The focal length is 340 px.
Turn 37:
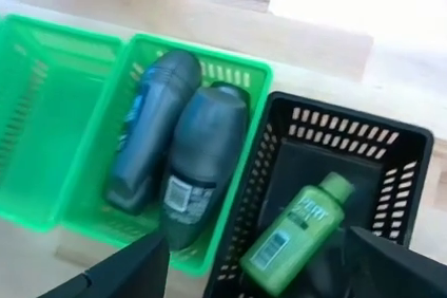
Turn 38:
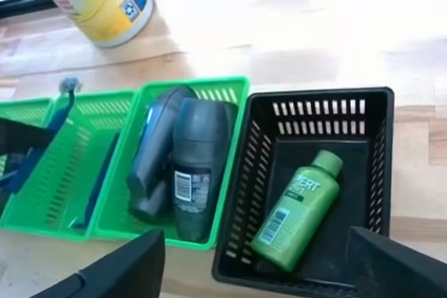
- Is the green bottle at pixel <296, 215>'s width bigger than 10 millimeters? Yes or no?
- yes
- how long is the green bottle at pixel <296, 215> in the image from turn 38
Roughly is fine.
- around 98 millimeters
